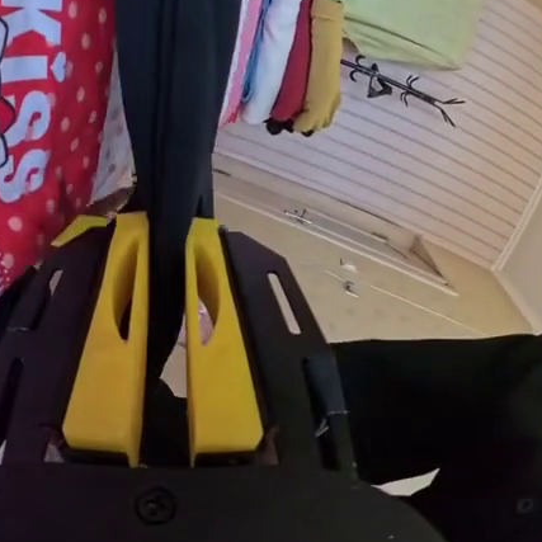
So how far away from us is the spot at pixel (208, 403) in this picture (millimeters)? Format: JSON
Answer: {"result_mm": 71}
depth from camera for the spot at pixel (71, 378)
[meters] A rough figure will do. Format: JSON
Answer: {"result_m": 0.07}
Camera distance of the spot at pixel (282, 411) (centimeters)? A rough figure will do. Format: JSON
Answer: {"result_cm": 7}
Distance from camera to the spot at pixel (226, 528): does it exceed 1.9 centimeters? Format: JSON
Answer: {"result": true}
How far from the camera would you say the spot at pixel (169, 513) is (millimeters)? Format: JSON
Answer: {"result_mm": 50}
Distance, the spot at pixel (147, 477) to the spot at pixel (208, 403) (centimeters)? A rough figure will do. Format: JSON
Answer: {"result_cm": 2}
